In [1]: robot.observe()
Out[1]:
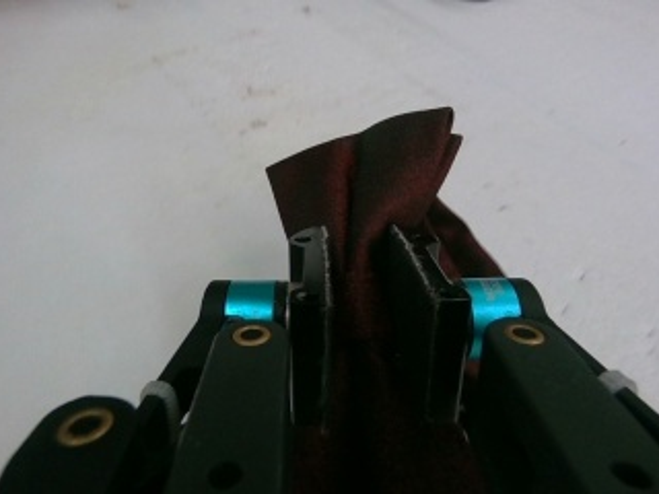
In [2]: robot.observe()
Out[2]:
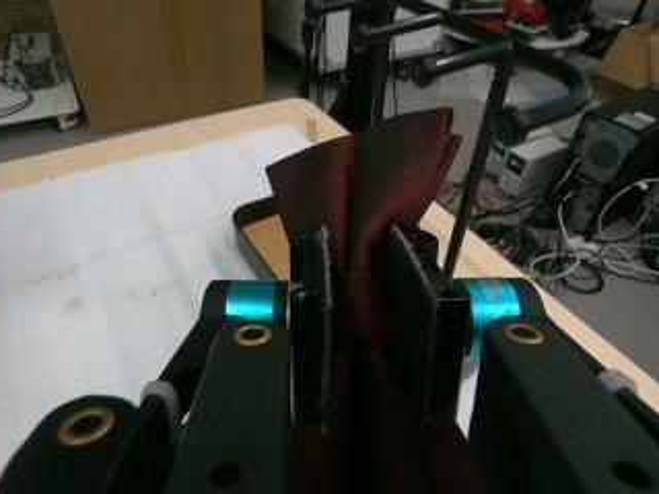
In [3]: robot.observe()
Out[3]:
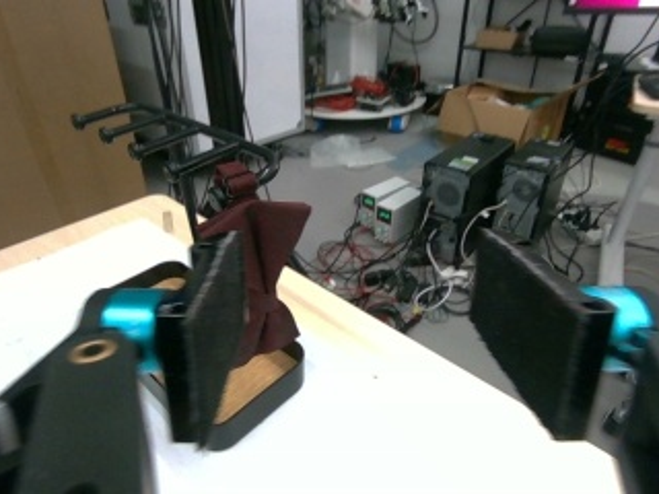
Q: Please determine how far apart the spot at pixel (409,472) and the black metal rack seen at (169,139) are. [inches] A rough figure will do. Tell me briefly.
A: roughly 11 in
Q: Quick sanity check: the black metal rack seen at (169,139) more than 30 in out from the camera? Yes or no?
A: no
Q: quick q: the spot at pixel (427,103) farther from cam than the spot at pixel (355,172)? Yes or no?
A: yes
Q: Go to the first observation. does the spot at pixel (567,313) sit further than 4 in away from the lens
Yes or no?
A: yes
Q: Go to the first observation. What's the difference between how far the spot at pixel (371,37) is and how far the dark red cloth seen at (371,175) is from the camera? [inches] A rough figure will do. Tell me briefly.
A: Looks like 7 in.
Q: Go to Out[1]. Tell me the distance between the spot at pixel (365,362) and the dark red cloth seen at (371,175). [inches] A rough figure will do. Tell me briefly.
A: The distance is about 2 in.
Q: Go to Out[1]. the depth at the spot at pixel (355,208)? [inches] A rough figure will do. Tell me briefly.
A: Estimated at 5 in.
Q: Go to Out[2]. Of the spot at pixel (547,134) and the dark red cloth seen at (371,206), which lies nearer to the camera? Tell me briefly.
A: The nearer one is the dark red cloth seen at (371,206).
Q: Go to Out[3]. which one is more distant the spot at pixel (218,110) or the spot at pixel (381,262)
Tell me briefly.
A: Farther: the spot at pixel (381,262)
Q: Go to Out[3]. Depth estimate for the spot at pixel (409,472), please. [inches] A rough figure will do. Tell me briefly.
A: About 12 in from the camera.
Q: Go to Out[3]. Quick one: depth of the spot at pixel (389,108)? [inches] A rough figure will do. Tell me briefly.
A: About 115 in.
